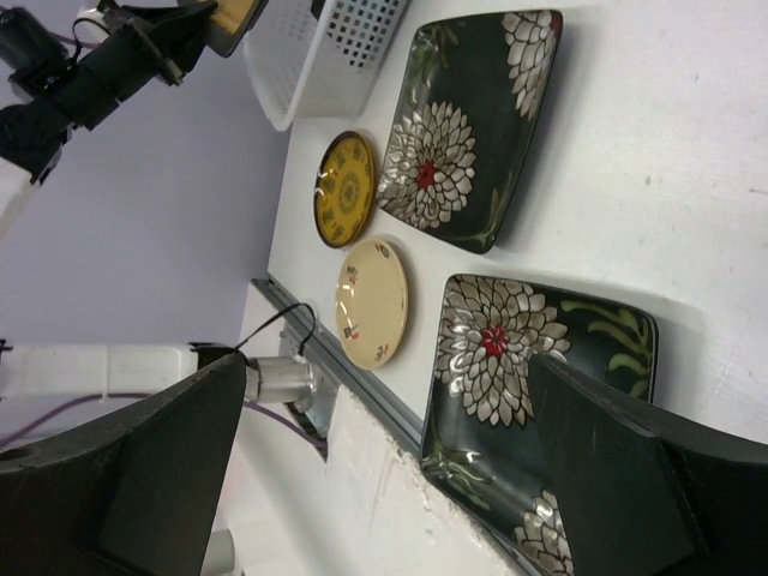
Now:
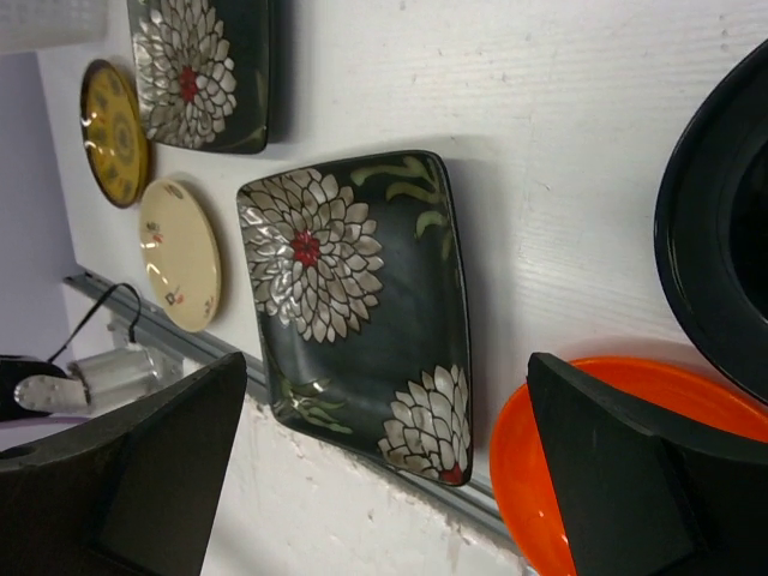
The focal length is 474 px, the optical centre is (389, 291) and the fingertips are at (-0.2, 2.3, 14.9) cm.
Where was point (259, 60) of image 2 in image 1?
[500, 180]
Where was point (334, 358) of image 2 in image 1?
[490, 438]
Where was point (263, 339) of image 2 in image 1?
[431, 401]
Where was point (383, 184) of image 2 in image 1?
[589, 318]
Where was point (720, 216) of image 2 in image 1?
out of view
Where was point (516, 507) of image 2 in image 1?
out of view
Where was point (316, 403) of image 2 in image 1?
[461, 471]
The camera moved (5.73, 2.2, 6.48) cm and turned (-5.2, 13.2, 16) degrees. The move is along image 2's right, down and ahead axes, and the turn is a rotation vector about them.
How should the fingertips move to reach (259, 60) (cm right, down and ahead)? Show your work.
Match in image 1: (500, 180)
Lens distortion: small
Corrected for the turn = (500, 180) rotated by (5.2, -13.2, -16) degrees = (351, 125)
Disparity in x = 351 − 259 = 92 px
Pixels from centre = 351 − 389 = -38 px
Depth = (focal length × move right − pixels from centre × move ahead) ÷ disparity = (474 × 5.73 − (-38) × 6.48) ÷ 92 = (2716.02 − (-246.24)) ÷ 92 = 2962.26 ÷ 92 = 32.2 cm
Right of the camera ≈ -9.0 cm
Down from the camera ≈ -15.9 cm
Offset = (right, down, depth) − fingertips = (-9.0, -15.9, 32.2) − (-0.2, 2.3, 14.9) = (-8.8, -18.2, 17.3) cm
Between the fingers? no
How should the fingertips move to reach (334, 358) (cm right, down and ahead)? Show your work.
Match in image 1: (490, 438)
Lens distortion: small
Corrected for the turn = (490, 438) rotated by (5.2, -13.2, -16) degrees = (408, 372)
Disparity in x = 408 − 334 = 74 px
Pixels from centre = 408 − 389 = 19 px
Depth = (focal length × move right − pixels from centre × move ahead) ÷ disparity = (474 × 5.73 − 19 × 6.48) ÷ 74 = (2716.02 − 123.12) ÷ 74 = 2592.9 ÷ 74 = 35.0 cm
Right of the camera = (x − centre x) × depth ÷ focal length = (334 − 389) × 35.0 ÷ 474 = -4.1 cm
Down from the camera = (y − centre y) × depth ÷ focal length = (358 − 291) × 35.0 ÷ 474 = 4.9 cm
Offset = (right, down, depth) − fingertips = (-4.1, 4.9, 35.0) − (-0.2, 2.3, 14.9) = (-3.9, 2.6, 20.1) cm
Between the fingers? no
